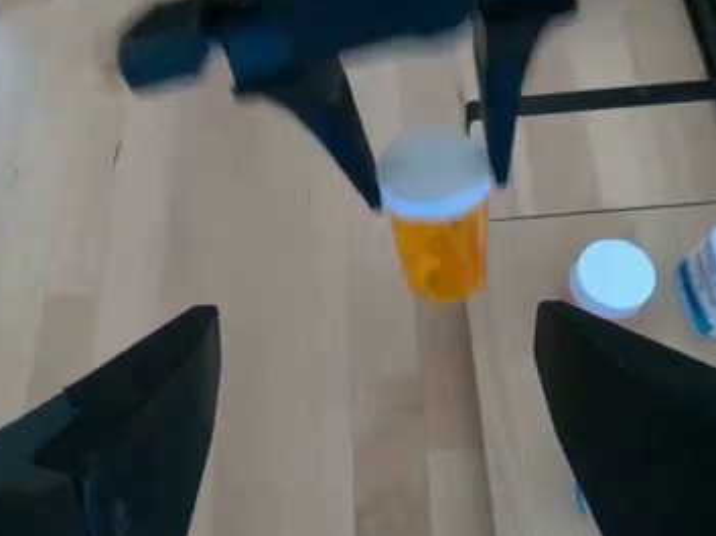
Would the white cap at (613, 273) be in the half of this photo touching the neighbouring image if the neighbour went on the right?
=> yes
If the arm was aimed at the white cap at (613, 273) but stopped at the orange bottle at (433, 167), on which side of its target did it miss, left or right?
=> left
